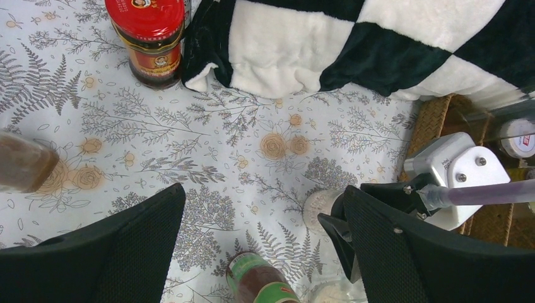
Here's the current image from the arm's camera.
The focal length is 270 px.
Along the gripper's pointing direction, the red-capped jar located at 147,20 lies ahead of the fingertips by 162 mm.
Relative to my fingers, the red-capped jar located at 147,20 is on my left.
